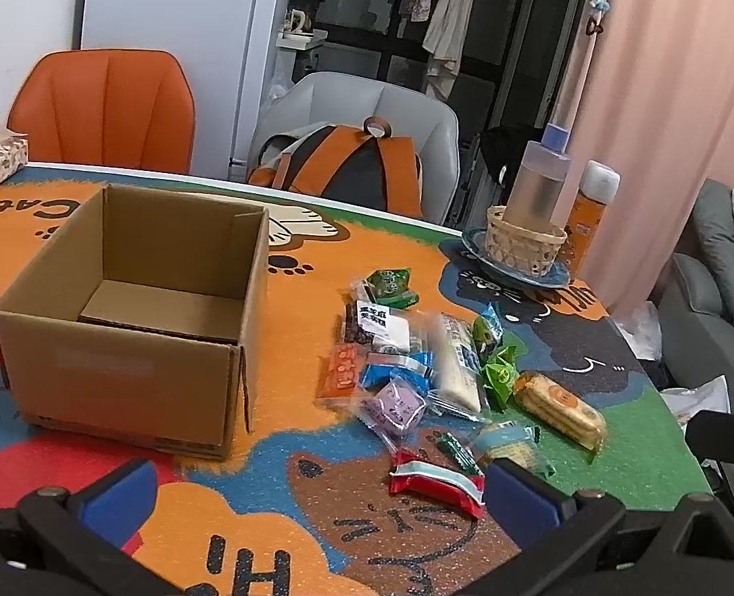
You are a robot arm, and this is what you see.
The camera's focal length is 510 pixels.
Query: Distance between the spot at (532, 240) and the spot at (230, 430) please
(Unit: m) A rough figure will do.
Result: About 0.47 m
Query: Distance between the spot at (724, 355) and the spot at (357, 342) please
(Unit: m) A rough figure will do.
Result: About 1.82 m
Query: Distance between the spot at (675, 161) and the spot at (514, 65) please
(Unit: m) A rough figure will do.
Result: About 1.66 m
Query: Please identify which of the spot at (675, 161) and the spot at (532, 240) is nearest the camera.
Result: The spot at (532, 240)
